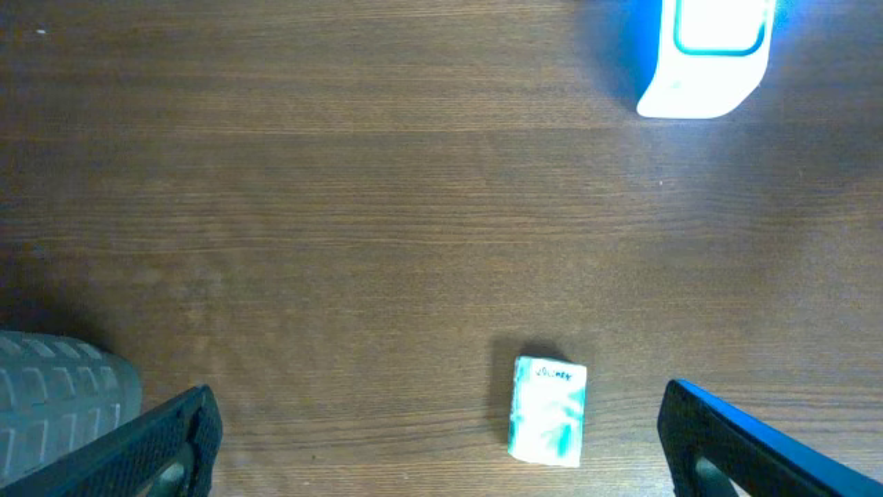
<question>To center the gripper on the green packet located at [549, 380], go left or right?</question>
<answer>right</answer>
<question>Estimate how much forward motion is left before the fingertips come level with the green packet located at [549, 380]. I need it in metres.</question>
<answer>0.195</answer>
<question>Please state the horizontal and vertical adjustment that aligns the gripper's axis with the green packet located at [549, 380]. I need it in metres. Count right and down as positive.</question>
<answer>[0.082, 0.170]</answer>
